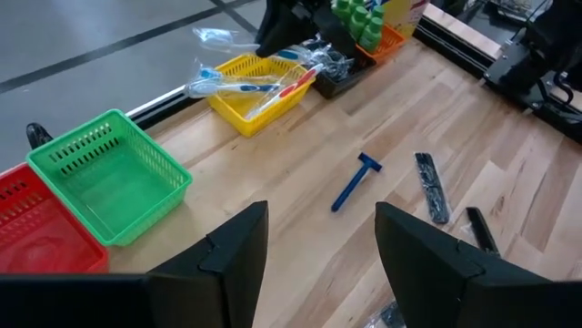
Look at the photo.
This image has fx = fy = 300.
How much further along its pointing direction must the tool tip go to reach the level of the green bin at pixel <108, 182>? In inches, please.
10.0 in.
Sideways, where's the green bin at pixel <108, 182> compared to the fingertips? In inches, please.
9.9 in to the left.
